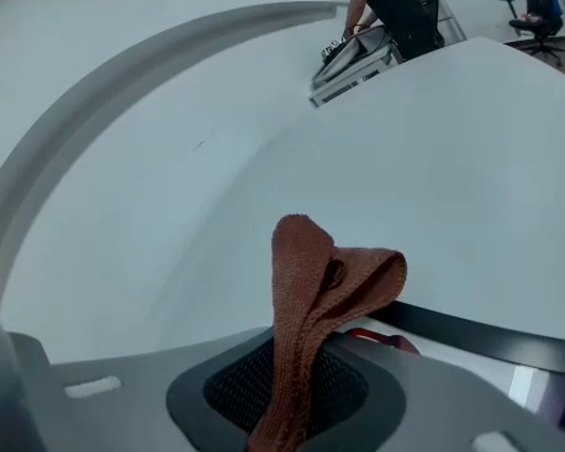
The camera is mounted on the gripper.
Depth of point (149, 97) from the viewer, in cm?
63.9cm
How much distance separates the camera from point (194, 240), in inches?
28.0in
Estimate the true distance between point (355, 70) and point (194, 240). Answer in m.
1.288m
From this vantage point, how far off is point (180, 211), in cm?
71.7cm
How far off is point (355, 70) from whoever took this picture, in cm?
90.5cm
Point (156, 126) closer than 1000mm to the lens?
Yes
